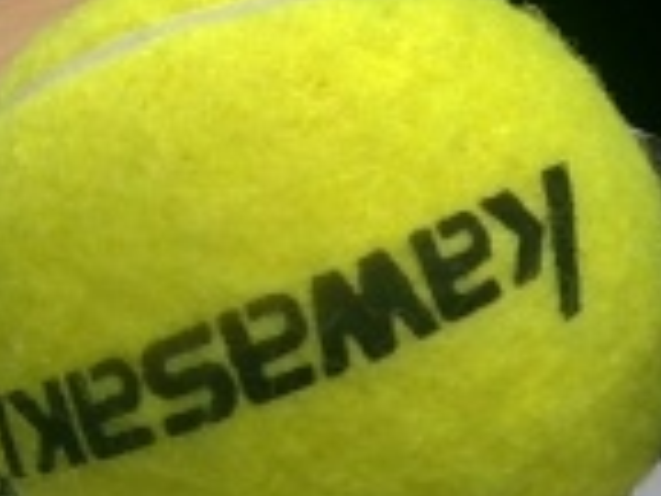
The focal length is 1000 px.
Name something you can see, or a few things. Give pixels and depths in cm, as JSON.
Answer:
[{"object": "ball", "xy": [300, 319], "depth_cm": 5.6}]

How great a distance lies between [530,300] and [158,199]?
2.3cm

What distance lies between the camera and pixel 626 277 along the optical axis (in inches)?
2.61

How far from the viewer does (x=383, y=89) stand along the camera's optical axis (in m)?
0.061

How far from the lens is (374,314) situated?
0.187ft

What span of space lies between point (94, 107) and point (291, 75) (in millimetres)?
12

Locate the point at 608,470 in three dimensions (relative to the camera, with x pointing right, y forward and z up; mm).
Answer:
(18, 66, -14)

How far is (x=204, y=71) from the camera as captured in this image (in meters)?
0.061

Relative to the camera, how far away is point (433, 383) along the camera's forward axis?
58 millimetres

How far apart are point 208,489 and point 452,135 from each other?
1.00 inches

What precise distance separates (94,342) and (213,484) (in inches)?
0.43

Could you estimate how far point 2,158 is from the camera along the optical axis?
6.4cm

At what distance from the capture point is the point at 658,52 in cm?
105.1

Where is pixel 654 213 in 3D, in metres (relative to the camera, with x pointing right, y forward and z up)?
(0.022, 0.072, 0.002)

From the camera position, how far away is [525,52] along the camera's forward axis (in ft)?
0.225
